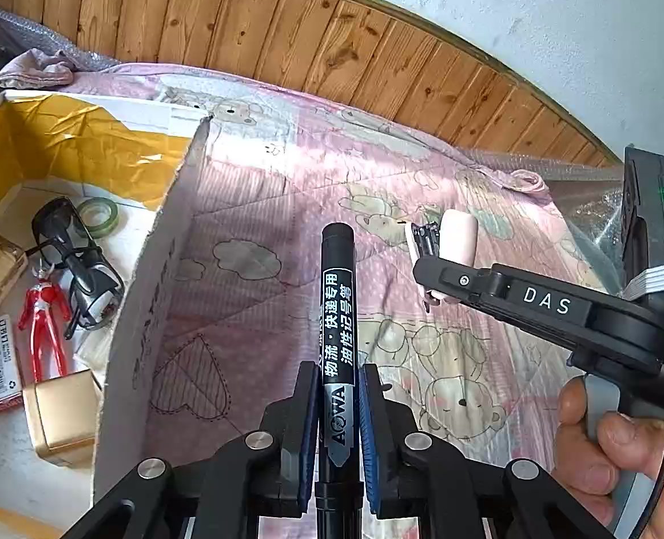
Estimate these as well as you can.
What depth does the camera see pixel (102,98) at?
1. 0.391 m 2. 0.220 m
2.
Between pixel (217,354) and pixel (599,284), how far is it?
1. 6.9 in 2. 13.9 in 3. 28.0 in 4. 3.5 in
3.
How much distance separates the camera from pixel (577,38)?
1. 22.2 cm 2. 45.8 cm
2.
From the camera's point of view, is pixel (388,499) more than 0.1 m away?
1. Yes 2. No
2.
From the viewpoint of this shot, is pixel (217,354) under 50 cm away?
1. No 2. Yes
2.
